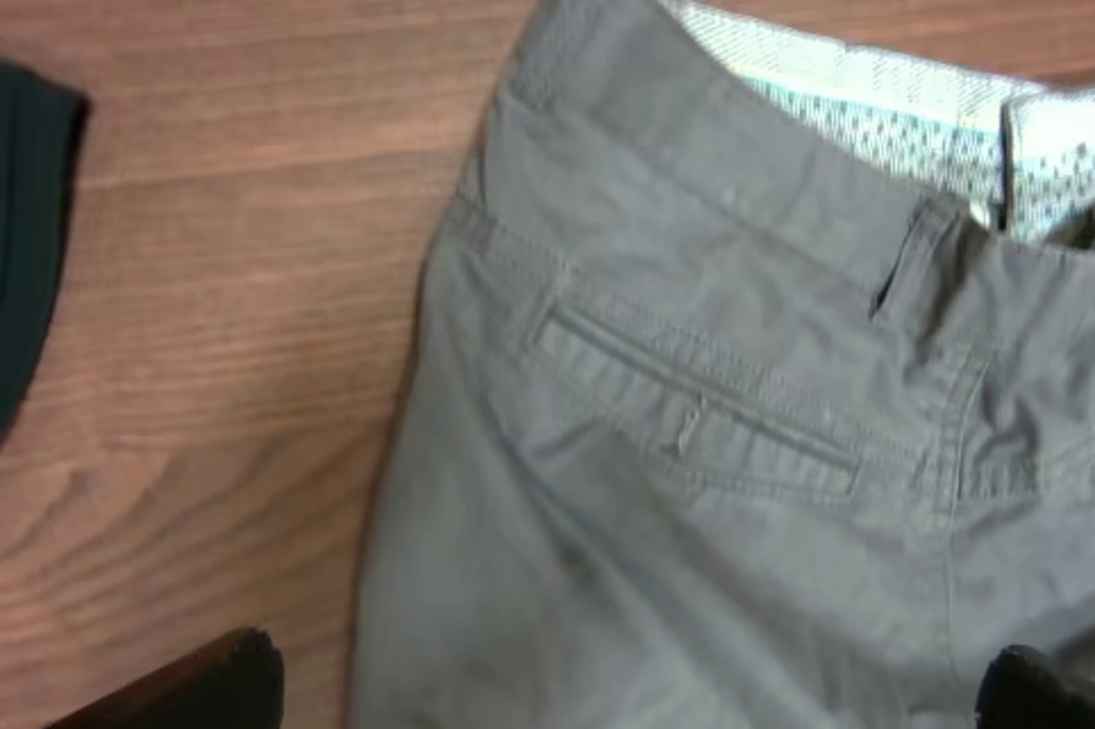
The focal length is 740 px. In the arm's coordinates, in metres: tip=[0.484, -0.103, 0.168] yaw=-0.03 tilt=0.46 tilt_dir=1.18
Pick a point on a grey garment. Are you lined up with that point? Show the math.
Grey garment: at (832, 441)
Going straight down, the gripper lands at: (549, 492)
Error right in the image ≈ 0.108 m
Error up in the image ≈ 0.017 m
Image right, in the arm's axes = (cos(yaw), sin(yaw)) = (cos(-0.03), sin(-0.03)) = (1.000, -0.030)
Image up, in the arm's axes = (-sin(yaw), cos(yaw)) = (0.030, 1.000)
Move = error right × image right + error up × image up = 0.108 × (1.000, -0.030) + 0.017 × (0.030, 1.000) = (0.109, 0.014) m
New position = tip + move = (0.484, -0.103) + (0.109, 0.014) = (0.593, -0.089) m
Length of the move = √(0.109² + 0.014²) = 0.110 m
Lined up (within 0.02 m)? 0.110 ≥ 0.02, so no
